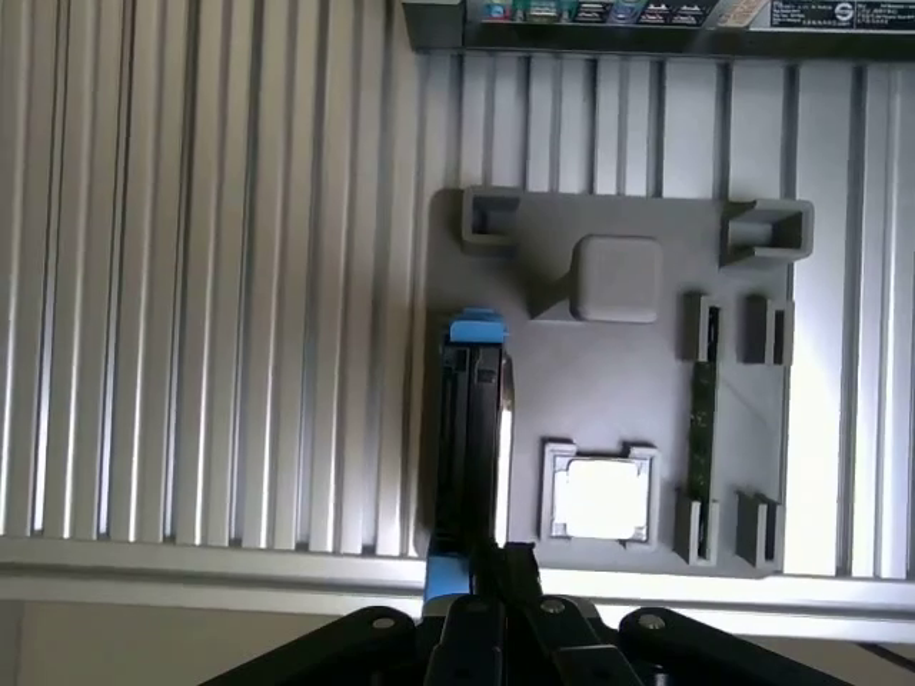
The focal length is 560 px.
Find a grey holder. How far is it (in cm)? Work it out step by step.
Pixel: (767, 232)
Endpoints: (766, 200), (766, 266)
Apparent size = 266 − 200 = 66 px
Real size ≈ 3.3 cm
Depth = focal length × real size ÷ apparent size = 560 × 3.3 ÷ 66 = 28.0 cm
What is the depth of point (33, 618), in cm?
33.3
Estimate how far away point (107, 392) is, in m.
0.34
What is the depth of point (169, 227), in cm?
33.4
